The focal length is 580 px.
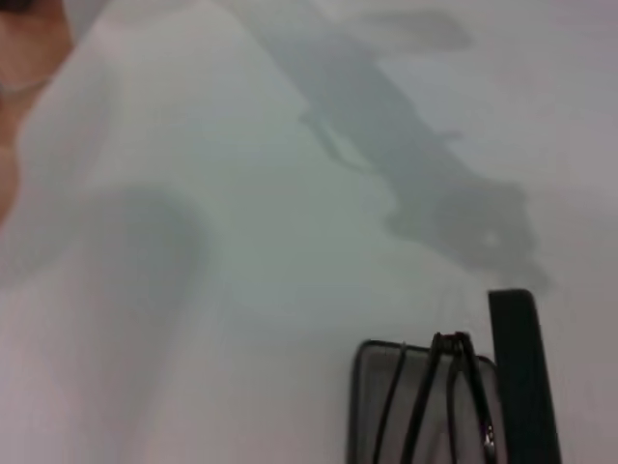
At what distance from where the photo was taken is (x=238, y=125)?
381mm

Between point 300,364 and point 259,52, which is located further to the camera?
point 259,52

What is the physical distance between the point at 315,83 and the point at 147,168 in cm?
13.4

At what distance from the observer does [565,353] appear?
0.323 meters

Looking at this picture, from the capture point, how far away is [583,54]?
0.479 metres

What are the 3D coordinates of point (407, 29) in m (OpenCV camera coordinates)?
(0.072, -0.160, 0.461)

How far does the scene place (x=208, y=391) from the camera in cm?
29.0

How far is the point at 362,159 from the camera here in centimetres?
37.9

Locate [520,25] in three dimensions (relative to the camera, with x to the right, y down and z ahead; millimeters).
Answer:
(170, -172, 488)

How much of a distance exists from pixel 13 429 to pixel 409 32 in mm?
377

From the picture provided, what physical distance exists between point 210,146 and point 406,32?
193 mm

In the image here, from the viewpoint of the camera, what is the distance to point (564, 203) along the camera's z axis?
1.260 ft

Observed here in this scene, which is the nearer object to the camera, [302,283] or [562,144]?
[302,283]

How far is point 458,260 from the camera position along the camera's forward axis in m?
0.346

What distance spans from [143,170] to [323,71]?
150mm

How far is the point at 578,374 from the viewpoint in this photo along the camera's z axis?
0.317m

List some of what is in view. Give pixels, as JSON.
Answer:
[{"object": "case", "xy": [521, 367]}, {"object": "glasses", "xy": [418, 407]}]
